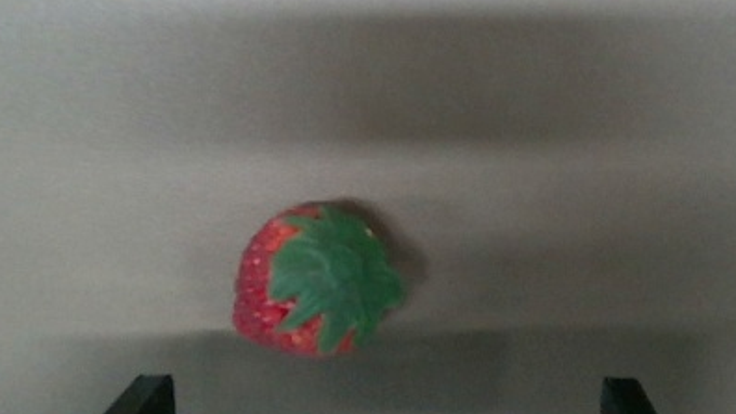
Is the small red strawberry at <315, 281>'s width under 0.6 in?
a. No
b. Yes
a. No
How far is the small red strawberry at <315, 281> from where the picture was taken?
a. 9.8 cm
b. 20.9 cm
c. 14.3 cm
c. 14.3 cm
